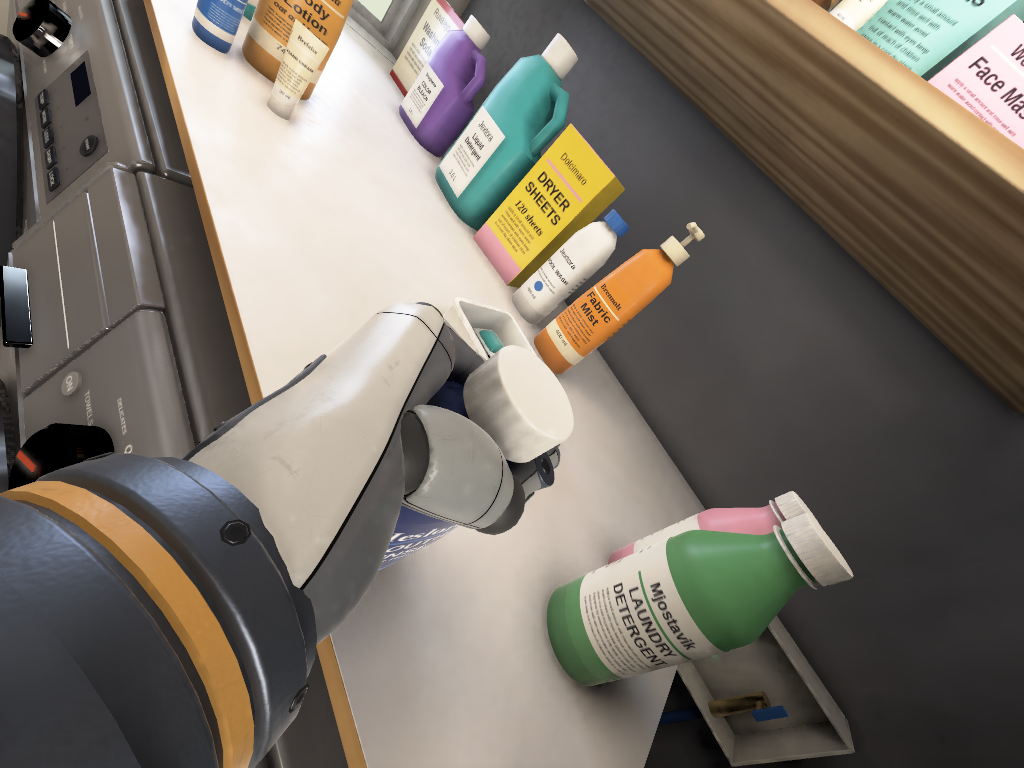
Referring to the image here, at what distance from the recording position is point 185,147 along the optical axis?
347 mm

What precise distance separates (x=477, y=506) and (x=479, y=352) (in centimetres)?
29.9

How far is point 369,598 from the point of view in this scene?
22.2 cm

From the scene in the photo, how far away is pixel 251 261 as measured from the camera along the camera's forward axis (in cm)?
30.8

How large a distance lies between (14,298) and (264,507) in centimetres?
55.6

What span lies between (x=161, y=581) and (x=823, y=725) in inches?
39.37

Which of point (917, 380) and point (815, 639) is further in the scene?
point (815, 639)

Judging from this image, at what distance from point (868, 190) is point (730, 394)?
37.6cm

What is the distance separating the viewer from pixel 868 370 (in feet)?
2.066

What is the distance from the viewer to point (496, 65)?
41.79 inches

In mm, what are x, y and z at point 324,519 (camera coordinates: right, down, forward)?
(-34, 25, 69)

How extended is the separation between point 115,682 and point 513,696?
27.3 centimetres

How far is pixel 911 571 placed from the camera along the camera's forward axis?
0.601 m

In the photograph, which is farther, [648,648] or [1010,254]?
[1010,254]

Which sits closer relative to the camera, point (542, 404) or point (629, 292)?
point (542, 404)

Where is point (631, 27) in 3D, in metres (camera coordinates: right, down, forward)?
(0.240, -0.715, 0.766)

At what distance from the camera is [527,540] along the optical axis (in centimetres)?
34.6

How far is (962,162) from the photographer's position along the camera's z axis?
32.0 cm

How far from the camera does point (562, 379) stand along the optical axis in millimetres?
632

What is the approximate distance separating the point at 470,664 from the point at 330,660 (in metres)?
0.088

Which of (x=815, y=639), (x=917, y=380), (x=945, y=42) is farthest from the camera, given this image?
(x=815, y=639)

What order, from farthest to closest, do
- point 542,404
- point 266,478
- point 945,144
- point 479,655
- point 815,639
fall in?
1. point 815,639
2. point 945,144
3. point 479,655
4. point 542,404
5. point 266,478

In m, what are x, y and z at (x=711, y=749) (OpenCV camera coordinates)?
(0.395, 0.723, 0.756)
